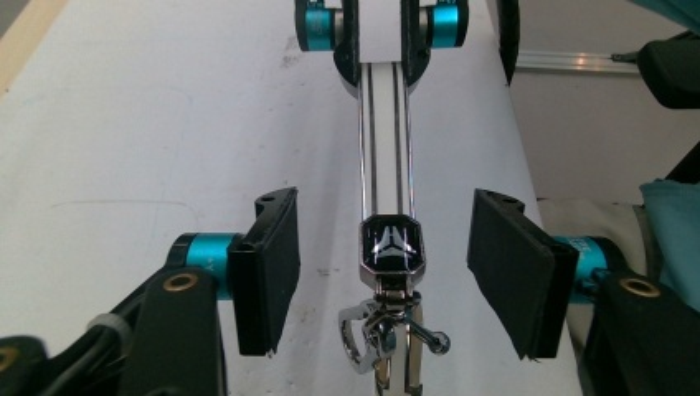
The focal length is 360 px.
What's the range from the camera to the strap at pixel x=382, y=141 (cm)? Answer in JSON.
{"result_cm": 11.9}

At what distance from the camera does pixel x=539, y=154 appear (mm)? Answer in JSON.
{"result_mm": 978}

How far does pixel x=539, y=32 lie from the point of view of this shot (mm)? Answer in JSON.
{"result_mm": 1183}

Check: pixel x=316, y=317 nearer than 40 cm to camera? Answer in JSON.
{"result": true}

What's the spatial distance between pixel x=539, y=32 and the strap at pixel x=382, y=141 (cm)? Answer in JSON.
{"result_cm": 134.1}

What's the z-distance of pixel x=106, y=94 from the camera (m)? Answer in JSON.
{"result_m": 0.357}

